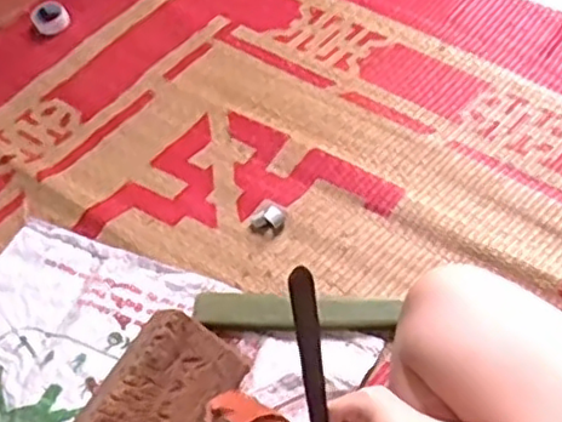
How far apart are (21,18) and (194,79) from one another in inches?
12.02

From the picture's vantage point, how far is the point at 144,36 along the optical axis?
3.723 feet

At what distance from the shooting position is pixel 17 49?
3.806ft

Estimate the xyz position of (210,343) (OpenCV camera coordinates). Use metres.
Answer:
(-0.072, 0.141, 0.793)

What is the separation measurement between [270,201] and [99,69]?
0.361m

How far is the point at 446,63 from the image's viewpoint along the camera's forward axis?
3.290 feet

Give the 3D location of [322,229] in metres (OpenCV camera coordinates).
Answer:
(0.052, 0.023, 0.887)

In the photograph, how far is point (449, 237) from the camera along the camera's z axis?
85.2cm

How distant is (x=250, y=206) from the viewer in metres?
0.929

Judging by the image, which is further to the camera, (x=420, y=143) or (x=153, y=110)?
(x=153, y=110)

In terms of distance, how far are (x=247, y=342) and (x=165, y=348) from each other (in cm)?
9.5

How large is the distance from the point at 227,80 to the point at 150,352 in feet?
1.416

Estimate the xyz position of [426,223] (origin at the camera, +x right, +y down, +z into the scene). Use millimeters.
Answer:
(175, 15, 869)

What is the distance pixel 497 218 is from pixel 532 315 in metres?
0.242

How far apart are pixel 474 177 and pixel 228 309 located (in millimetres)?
338

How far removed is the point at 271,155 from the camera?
97.2 centimetres

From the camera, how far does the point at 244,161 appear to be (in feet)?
3.189

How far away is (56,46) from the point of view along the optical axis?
117.1 cm

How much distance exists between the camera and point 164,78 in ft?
3.557
